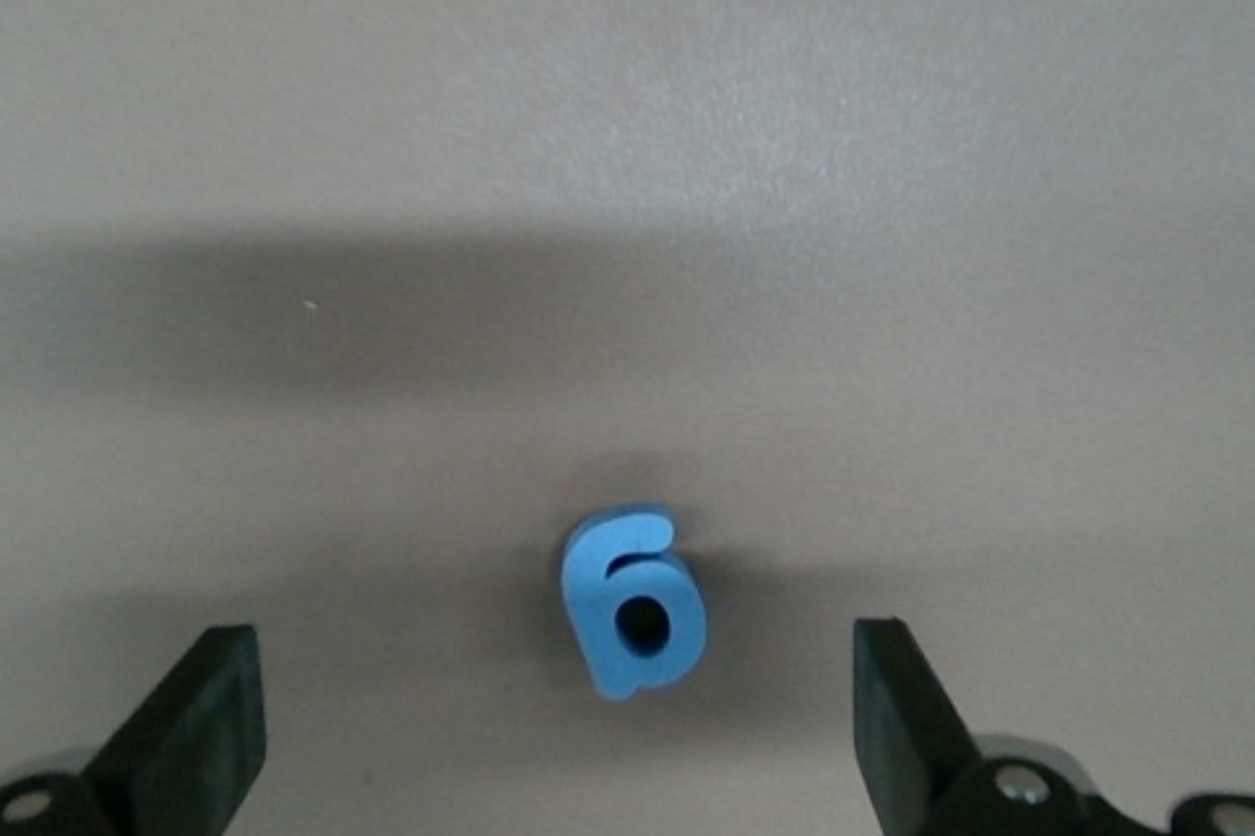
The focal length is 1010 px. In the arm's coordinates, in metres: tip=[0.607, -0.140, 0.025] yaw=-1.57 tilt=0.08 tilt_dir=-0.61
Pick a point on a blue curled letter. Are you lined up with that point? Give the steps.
Blue curled letter: pixel (634, 602)
Spot straight below the gripper: (560, 588)
Gap right in the picture ≈ 0.014 m
Gap up in the picture ≈ -0.005 m
Picture right, in the arm's axes = (cos(yaw), sin(yaw)) = (cos(-1.57), sin(-1.57)) = (0.001, -1.000)
Picture up, in the arm's axes = (-sin(yaw), cos(yaw)) = (1.000, 0.001)
Move = gap right · picture right + gap up · picture up = 0.014 · (0.001, -1.000) + (-0.005) · (1.000, 0.001) = (-0.005, -0.014) m
Target = tip + move = (0.607, -0.140) + (-0.005, -0.014) = (0.602, -0.154) m
Length of the move = √((-0.005)² + (-0.014)²) = 0.015 m
Lined up (within 0.02 m)? 0.015 < 0.02, so yes
